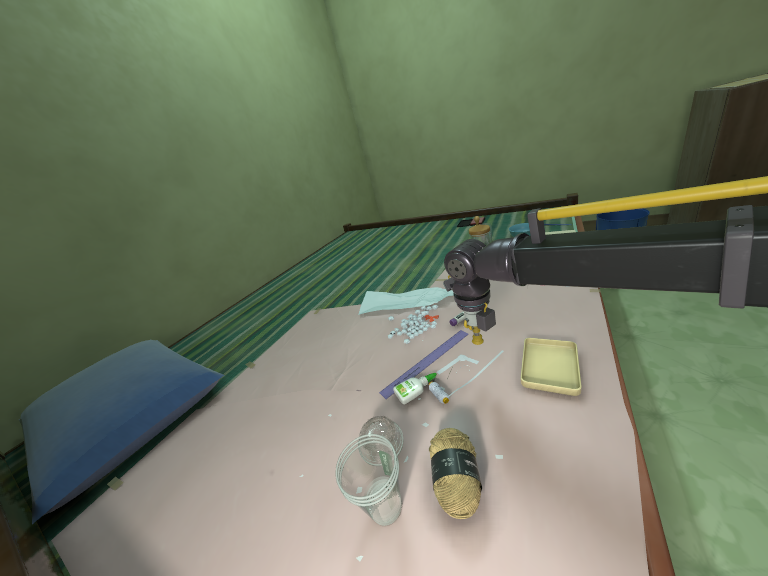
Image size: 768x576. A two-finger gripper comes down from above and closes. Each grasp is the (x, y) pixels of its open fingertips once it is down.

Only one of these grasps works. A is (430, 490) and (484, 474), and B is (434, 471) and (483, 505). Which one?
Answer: A

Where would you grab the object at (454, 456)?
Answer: [[427, 471], [482, 467]]

